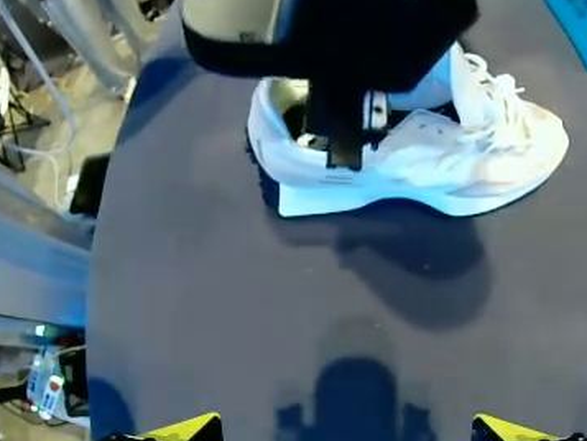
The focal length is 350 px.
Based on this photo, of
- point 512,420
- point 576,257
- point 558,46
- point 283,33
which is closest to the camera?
point 283,33

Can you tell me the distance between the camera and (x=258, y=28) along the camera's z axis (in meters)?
0.124

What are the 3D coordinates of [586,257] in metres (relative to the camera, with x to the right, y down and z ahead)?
(0.283, 0.020, 0.250)

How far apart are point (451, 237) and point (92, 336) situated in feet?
1.251

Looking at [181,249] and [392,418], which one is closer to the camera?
[392,418]

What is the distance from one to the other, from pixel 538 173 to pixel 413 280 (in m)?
0.149

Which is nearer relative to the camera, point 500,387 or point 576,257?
point 500,387

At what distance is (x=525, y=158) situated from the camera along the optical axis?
0.784 ft

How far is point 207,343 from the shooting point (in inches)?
11.56

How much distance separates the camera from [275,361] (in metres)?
0.276

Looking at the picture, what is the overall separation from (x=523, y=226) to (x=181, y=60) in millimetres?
475

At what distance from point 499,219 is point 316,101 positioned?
0.218 metres

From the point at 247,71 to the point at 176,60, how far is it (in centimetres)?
38.0

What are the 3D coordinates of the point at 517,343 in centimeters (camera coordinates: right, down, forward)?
(19.2, 9.9, 23.9)

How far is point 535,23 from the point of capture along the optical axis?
1.234ft

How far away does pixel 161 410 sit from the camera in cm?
27.9

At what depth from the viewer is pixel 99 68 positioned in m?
1.367

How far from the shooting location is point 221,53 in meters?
0.131

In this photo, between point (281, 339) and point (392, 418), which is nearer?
point (392, 418)

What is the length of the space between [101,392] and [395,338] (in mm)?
310

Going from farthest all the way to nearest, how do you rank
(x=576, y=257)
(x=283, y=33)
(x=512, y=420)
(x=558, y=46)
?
(x=558, y=46)
(x=576, y=257)
(x=512, y=420)
(x=283, y=33)

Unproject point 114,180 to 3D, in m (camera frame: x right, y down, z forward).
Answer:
(-0.221, -0.059, 0.388)

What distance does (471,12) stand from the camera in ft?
0.328
